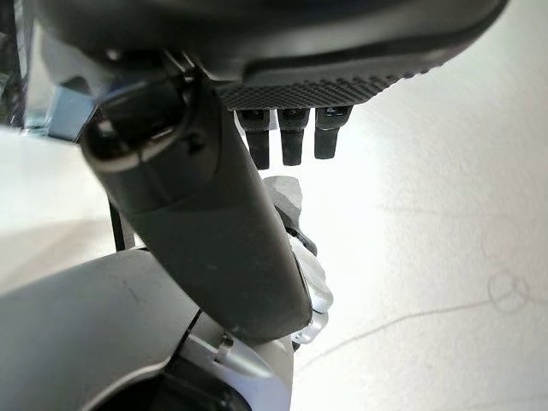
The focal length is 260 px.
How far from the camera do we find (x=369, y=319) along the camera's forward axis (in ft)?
2.144

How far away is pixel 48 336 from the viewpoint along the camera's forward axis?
0.083m

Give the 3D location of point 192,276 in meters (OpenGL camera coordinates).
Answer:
(-0.024, -0.018, -0.077)

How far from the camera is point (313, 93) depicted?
2.87 inches

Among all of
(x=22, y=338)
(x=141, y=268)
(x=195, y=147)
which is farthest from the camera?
(x=141, y=268)

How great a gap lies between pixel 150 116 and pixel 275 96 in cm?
3.8

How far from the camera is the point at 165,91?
50 millimetres

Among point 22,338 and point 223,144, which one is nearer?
point 223,144

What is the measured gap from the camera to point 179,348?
99 millimetres

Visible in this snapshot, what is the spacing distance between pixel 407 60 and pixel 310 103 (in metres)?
0.031

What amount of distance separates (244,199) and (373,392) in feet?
2.587

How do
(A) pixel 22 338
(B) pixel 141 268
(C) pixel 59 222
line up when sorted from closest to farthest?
1. (A) pixel 22 338
2. (B) pixel 141 268
3. (C) pixel 59 222

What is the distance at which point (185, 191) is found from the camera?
0.058m

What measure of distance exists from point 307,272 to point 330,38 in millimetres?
200

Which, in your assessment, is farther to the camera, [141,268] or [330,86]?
[141,268]

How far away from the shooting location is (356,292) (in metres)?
0.655

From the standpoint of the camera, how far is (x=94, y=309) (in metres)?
0.096

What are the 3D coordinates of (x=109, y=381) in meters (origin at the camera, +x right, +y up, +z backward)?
(-0.052, -0.053, -0.082)

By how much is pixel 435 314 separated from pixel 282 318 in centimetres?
69.0

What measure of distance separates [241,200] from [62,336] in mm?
76

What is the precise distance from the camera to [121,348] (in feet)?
0.292

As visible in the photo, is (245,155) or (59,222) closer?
(245,155)

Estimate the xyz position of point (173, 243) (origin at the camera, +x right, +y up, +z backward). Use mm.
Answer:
(-26, -8, -67)
